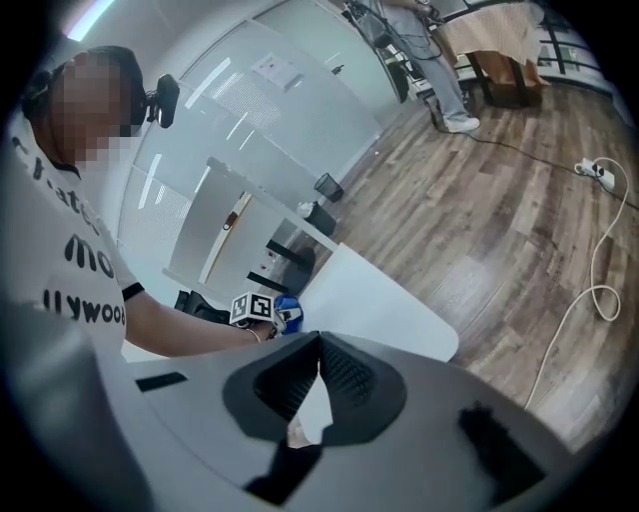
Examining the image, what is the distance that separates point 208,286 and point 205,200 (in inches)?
9.87

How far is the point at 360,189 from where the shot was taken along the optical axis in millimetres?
1355

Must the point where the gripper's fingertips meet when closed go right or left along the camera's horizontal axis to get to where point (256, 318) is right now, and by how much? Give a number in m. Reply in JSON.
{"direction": "left", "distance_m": 0.133}

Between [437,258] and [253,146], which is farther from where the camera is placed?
[253,146]

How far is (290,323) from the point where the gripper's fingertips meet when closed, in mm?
331

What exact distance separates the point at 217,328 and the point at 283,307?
19.5cm

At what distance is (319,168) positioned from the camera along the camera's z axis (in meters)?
1.652

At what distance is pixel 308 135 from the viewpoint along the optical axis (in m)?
1.430

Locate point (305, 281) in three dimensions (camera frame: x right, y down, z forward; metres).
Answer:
(-0.155, 0.220, 1.345)

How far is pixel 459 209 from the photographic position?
58.3 centimetres

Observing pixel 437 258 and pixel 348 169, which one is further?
pixel 348 169

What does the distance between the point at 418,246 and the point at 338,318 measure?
1.995 feet

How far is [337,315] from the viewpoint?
1.147ft

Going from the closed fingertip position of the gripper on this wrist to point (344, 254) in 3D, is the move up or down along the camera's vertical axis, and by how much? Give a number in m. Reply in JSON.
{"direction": "up", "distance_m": 0.061}

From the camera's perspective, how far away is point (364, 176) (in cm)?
141.2

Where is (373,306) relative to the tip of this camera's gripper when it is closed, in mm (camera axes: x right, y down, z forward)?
(112, 47, 184)

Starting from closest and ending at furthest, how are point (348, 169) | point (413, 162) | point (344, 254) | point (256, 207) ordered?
1. point (256, 207)
2. point (344, 254)
3. point (413, 162)
4. point (348, 169)

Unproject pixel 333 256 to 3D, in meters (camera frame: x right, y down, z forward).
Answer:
(0.037, -0.002, 0.466)

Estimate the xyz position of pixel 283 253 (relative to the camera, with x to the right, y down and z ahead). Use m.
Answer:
(-0.327, -0.031, 1.234)

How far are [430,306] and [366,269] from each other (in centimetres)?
43.2

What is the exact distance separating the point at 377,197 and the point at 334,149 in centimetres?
99.8

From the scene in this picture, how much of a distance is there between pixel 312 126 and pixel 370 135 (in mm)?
799

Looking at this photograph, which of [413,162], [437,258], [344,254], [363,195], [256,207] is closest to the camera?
[256,207]

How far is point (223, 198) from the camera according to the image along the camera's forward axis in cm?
31.8

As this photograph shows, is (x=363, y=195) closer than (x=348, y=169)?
Yes

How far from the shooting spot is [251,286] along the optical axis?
212.8 cm

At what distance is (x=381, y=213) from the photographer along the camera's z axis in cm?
100.6
